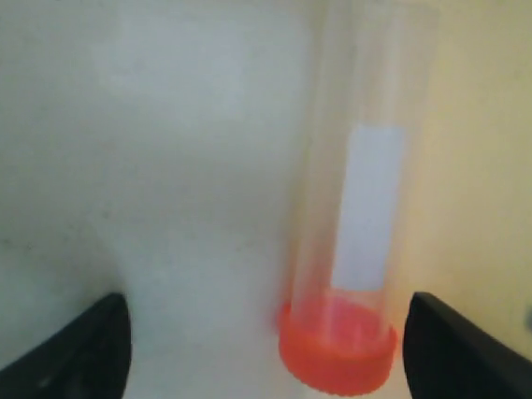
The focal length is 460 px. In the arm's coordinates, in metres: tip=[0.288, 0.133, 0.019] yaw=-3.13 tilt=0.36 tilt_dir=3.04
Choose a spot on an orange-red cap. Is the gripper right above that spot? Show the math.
Orange-red cap: pixel (338, 371)
Where the gripper would land: (248, 292)
Gap right in the image ≈ 0.022 m
Gap up in the image ≈ -0.019 m
Image right, in the arm's axes = (cos(yaw), sin(yaw)) = (cos(-3.13), sin(-3.13)) = (-1.000, -0.012)
Image up, in the arm's axes = (-sin(yaw), cos(yaw)) = (0.012, -1.000)
Move = gap right * image right + gap up * image up = 0.022 * (-1.000, -0.012) + (-0.019) * (0.012, -1.000) = (-0.022, 0.019) m
New position = tip + move = (0.288, 0.133) + (-0.022, 0.019) = (0.266, 0.152) m
Length of the move = sqrt((-0.022)^2 + 0.019^2) = 0.029 m
Lined up (within 0.02 m)? 0.029 >= 0.02, so no
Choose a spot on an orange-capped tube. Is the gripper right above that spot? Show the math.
Orange-capped tube: pixel (383, 55)
Where the gripper would land: (248, 292)
Gap right in the image ≈ 0.037 m
Gap up in the image ≈ 0.067 m
Image right, in the arm's axes = (cos(yaw), sin(yaw)) = (cos(-3.13), sin(-3.13)) = (-1.000, -0.012)
Image up, in the arm's axes = (-sin(yaw), cos(yaw)) = (0.012, -1.000)
Move = gap right * image right + gap up * image up = 0.037 * (-1.000, -0.012) + 0.067 * (0.012, -1.000) = (-0.036, -0.067) m
New position = tip + move = (0.288, 0.133) + (-0.036, -0.067) = (0.252, 0.066) m
Length of the move = sqrt((-0.036)^2 + (-0.067)^2) = 0.076 m
Lined up (within 0.02 m)? 0.076 >= 0.02, so no
